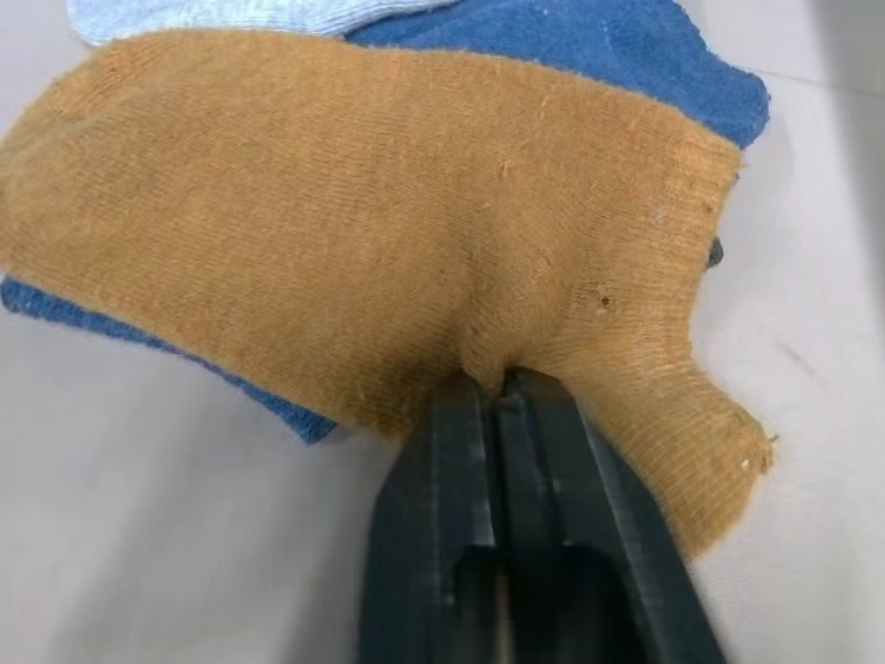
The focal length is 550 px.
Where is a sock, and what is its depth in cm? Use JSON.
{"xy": [346, 241], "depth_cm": 10.0}
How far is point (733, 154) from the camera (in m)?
0.107
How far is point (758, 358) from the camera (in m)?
0.117
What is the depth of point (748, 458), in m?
0.089
